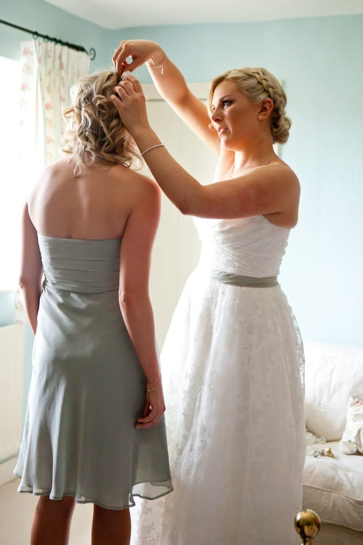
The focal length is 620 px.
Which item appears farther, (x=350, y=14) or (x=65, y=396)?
(x=350, y=14)

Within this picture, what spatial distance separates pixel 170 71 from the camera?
2269 mm

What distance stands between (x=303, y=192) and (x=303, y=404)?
1986mm

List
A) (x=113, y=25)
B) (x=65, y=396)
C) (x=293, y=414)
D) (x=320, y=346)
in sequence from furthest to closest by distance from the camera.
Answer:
(x=113, y=25), (x=320, y=346), (x=293, y=414), (x=65, y=396)

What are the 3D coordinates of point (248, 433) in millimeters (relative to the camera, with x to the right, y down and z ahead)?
(209, 504, 1934)

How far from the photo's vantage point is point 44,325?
1.76m

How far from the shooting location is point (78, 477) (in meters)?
1.72

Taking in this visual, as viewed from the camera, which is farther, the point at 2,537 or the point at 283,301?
the point at 2,537

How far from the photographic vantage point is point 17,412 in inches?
135

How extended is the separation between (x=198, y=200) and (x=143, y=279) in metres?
0.26

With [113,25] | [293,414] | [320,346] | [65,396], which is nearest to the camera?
[65,396]

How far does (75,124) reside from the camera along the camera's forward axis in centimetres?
169

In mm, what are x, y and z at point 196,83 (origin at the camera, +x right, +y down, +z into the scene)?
(96, -1211, 3963)

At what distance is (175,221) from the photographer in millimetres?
4200

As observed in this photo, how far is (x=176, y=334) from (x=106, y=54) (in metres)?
2.70

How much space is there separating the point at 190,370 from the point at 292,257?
6.73ft

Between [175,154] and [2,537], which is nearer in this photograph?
[2,537]

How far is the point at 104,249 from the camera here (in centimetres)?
166

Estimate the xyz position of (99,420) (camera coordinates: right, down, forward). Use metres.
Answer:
(-0.23, 0.41, 1.71)

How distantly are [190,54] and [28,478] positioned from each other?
10.0 feet

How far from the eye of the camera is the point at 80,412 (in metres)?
1.71

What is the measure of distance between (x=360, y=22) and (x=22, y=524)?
127 inches

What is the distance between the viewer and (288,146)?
3812 mm
